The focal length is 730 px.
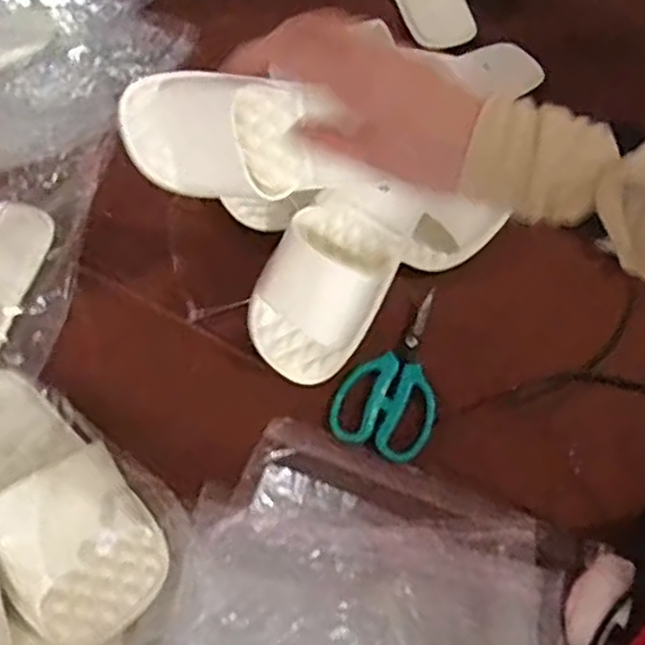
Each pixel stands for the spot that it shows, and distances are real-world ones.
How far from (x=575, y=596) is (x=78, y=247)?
1.703 ft

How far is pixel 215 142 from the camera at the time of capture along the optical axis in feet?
1.825

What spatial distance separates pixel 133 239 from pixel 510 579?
1.491 feet

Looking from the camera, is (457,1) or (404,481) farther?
(457,1)

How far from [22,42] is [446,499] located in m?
0.655

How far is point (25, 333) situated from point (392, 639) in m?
0.406

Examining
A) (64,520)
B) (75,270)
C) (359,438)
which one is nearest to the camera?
(64,520)

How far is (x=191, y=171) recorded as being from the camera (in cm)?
60.1

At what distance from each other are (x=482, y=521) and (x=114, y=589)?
274 mm

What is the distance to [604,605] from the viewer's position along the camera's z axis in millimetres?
487

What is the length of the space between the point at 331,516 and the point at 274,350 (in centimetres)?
15.1

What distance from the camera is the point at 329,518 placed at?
58.7 centimetres

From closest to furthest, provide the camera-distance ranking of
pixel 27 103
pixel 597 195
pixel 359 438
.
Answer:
pixel 597 195
pixel 359 438
pixel 27 103

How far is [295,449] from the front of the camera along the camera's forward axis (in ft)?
2.019

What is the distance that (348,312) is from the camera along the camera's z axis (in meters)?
0.607

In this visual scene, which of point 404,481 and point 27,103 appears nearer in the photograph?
point 404,481

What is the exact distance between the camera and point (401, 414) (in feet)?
2.030

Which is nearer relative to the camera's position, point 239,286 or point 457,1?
point 239,286

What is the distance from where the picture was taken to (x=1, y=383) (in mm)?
643

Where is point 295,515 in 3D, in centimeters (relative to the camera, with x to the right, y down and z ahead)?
(-1.8, 14.6, 58.4)

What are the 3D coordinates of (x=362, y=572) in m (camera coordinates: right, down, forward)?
(0.032, 0.183, 0.561)

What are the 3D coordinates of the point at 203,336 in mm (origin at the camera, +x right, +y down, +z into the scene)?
(-105, 11, 681)

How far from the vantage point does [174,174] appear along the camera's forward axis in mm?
628
